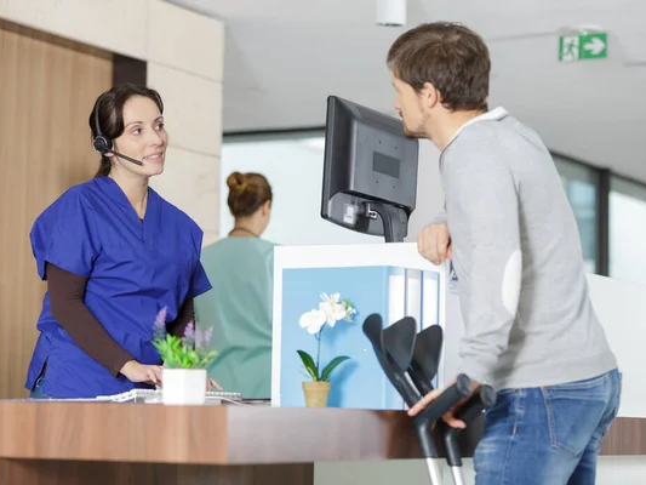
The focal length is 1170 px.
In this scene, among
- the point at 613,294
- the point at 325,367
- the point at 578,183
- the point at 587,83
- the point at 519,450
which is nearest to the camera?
the point at 519,450

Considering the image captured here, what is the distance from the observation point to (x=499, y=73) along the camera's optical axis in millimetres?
7010

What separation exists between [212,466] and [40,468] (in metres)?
0.43

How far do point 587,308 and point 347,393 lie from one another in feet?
1.83

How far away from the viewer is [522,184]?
1.68 meters

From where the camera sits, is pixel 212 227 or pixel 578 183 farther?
pixel 578 183

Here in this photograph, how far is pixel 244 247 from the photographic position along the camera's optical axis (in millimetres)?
3866

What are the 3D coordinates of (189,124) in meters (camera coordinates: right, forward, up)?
(-0.63, 5.54, 0.56)

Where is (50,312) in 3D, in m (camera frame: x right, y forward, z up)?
(-0.56, 2.41, -0.14)

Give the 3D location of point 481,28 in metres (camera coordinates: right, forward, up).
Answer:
(0.83, 6.12, 1.11)

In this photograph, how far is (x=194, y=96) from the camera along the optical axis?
18.4ft

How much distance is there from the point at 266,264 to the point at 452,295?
1428 millimetres

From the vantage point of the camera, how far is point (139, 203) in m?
2.51

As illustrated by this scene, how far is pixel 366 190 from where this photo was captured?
2.55 m

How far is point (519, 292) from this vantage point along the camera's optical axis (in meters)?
1.64

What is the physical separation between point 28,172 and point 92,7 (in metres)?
0.78

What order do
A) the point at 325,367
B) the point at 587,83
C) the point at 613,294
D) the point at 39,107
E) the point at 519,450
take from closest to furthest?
the point at 519,450 < the point at 325,367 < the point at 613,294 < the point at 39,107 < the point at 587,83

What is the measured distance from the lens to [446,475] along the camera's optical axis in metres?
2.71

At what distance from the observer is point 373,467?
9.45ft

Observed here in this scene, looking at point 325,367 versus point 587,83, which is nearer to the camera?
point 325,367

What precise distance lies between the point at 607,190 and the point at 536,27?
4.33 metres

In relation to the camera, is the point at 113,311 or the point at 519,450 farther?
the point at 113,311

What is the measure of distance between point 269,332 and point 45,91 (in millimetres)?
1645
